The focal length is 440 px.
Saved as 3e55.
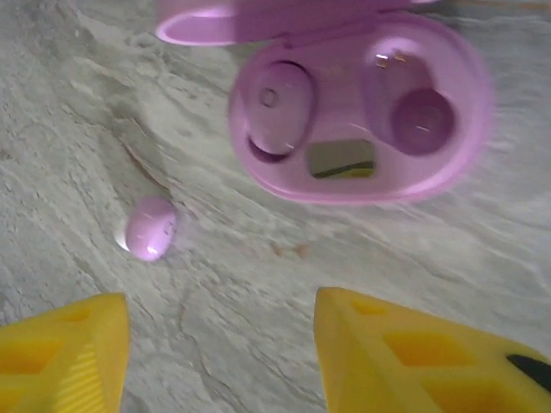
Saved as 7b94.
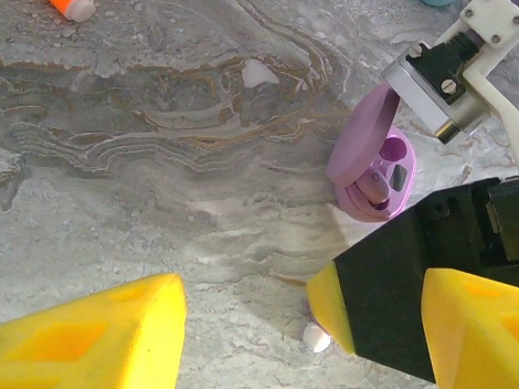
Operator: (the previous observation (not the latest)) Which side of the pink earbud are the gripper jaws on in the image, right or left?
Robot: right
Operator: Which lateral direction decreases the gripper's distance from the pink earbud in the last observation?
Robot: right
